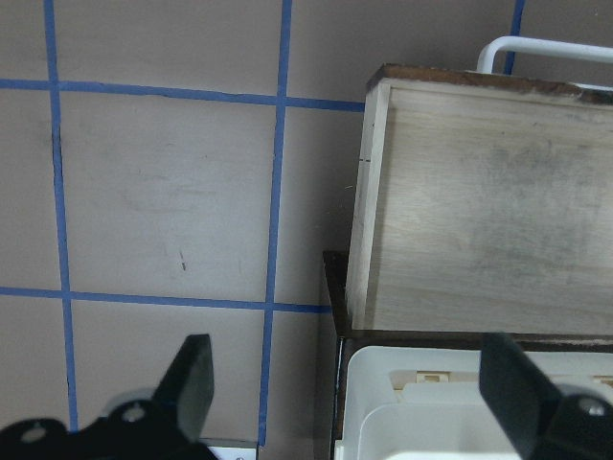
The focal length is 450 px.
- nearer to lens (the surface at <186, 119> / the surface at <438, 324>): the surface at <438, 324>
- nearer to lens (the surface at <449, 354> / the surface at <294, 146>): the surface at <449, 354>
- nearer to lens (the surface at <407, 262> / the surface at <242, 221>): the surface at <407, 262>
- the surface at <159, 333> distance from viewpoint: 54.3cm
